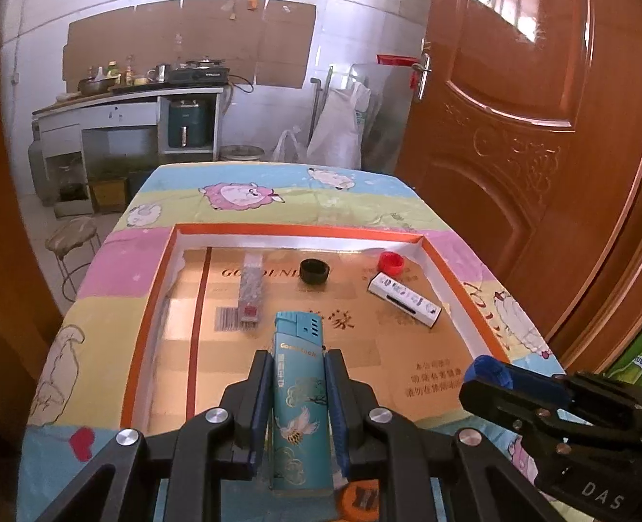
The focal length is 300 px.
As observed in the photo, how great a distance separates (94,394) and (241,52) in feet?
6.835

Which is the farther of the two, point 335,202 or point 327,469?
point 335,202

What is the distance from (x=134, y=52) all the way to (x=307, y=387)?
2.273 meters

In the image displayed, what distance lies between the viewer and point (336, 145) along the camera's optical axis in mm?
1411

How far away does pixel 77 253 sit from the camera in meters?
1.160

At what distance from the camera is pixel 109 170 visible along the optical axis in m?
1.489

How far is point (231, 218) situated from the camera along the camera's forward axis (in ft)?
1.256

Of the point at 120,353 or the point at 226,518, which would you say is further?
the point at 120,353

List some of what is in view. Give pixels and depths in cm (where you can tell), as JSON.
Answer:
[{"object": "cartoon-print cloth", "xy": [226, 196], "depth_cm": 43.8}, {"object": "white patterned lighter", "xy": [403, 299], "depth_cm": 28.5}, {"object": "kitchen counter", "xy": [128, 98], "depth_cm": 113.1}, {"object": "stool", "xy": [73, 238], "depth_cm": 86.2}, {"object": "orange door", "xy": [544, 114]}, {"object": "black cap", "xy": [314, 271], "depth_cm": 31.1}]

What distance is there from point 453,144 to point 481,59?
294 millimetres

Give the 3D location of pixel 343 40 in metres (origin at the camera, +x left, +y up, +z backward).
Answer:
(-0.191, 1.552, -1.662)

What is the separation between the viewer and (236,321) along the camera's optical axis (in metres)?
0.237

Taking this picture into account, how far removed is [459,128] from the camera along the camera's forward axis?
2.482ft

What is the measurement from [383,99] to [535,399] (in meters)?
1.819

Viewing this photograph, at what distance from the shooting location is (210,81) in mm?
1240

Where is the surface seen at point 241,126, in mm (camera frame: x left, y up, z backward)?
(520, 917, -1813)

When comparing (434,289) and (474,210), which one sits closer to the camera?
(434,289)

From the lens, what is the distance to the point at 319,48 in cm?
167.0
